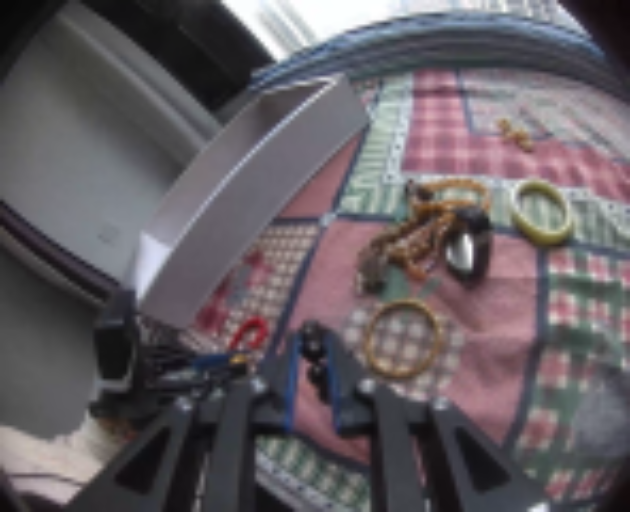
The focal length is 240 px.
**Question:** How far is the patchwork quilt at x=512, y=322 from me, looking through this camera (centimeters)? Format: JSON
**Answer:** {"result_cm": 13.9}

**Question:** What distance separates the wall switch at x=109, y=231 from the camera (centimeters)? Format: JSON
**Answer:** {"result_cm": 82.5}

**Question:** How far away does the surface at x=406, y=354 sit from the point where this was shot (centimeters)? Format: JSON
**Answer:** {"result_cm": 18.0}

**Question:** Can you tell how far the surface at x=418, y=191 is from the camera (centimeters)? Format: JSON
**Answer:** {"result_cm": 23.2}

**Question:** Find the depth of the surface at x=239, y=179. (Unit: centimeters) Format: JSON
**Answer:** {"result_cm": 29.4}

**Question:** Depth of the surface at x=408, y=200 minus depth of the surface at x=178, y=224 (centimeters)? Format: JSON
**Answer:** {"result_cm": -30.7}

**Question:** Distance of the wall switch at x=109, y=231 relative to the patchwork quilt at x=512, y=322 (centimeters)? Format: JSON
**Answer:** {"result_cm": 131.5}

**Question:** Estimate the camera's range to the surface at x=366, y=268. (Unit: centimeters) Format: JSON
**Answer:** {"result_cm": 22.5}

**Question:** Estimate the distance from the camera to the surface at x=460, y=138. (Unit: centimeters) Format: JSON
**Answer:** {"result_cm": 24.3}

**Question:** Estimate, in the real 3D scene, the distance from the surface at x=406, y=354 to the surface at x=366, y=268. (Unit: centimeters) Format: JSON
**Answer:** {"result_cm": 8.8}

